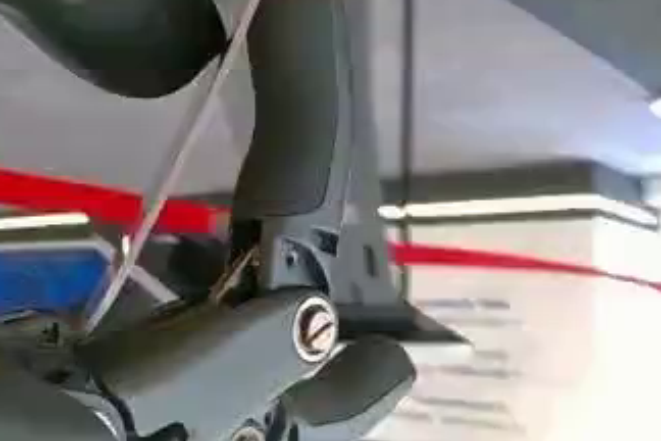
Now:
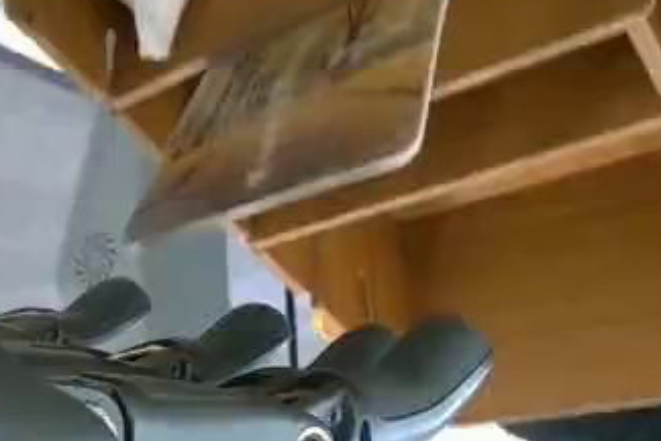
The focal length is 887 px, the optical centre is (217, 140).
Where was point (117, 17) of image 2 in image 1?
out of view
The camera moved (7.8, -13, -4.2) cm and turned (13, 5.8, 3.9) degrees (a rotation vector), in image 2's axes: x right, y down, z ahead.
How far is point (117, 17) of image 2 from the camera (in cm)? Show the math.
Same point in image 1: out of view, so can't triangulate
Depth by eye ≈ 19.9 cm
